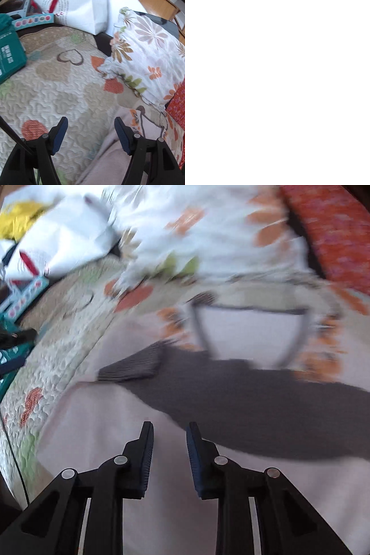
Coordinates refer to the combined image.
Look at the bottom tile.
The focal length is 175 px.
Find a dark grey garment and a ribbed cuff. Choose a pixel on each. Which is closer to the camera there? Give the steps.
Dark grey garment: pixel (270, 410), depth ≈ 13.7 cm
Ribbed cuff: pixel (131, 364), depth ≈ 20.8 cm
Depths: 13.7 < 20.8
Closer: dark grey garment
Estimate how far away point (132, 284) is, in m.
0.344
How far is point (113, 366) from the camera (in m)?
0.215
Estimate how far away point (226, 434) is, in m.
0.139
